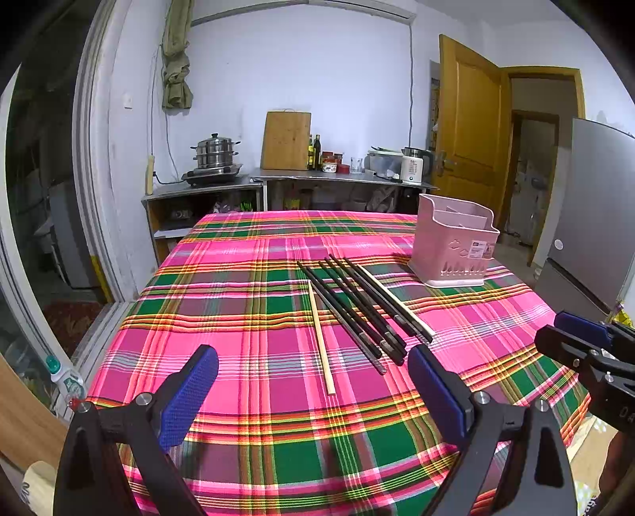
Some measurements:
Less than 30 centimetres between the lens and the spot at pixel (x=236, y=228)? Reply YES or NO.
NO
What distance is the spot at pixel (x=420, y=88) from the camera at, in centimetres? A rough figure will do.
141 centimetres
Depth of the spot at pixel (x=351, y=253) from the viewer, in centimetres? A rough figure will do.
47 centimetres
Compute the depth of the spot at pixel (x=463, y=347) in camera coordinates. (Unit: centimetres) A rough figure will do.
26 centimetres
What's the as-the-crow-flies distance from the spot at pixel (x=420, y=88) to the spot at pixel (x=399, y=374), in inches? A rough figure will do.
85 inches
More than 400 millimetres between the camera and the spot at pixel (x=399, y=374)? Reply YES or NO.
NO
